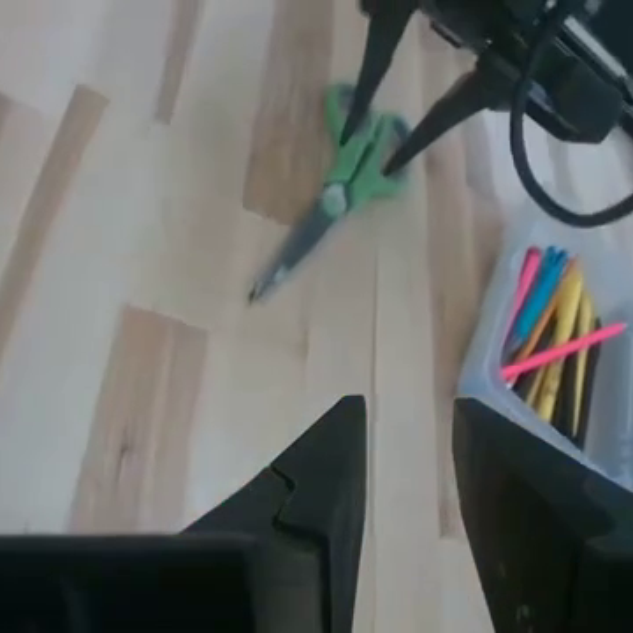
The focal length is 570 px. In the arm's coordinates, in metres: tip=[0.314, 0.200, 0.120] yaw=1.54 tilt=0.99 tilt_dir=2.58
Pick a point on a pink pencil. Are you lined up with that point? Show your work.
Pink pencil: at (552, 354)
Spot straight below the gripper: (151, 502)
Error right in the picture ~ 0.247 m
Error up in the picture ~ 0.116 m
Picture right, in the arm's axes = (cos(yaw), sin(yaw)) = (cos(1.54), sin(1.54)) = (0.031, 1.000)
Picture up, in the arm's axes = (-sin(yaw), cos(yaw)) = (-1.000, 0.031)
Move = error right * picture right + error up * picture up = 0.247 * (0.031, 1.000) + 0.116 * (-1.000, 0.031) = (-0.108, 0.251) m
Target = tip + move = (0.314, 0.200) + (-0.108, 0.251) = (0.206, 0.451) m
Distance to move = sqrt((-0.108)**2 + 0.251**2) = 0.273 m
Lined up (within 0.02 m)? 0.273 >= 0.02, so no
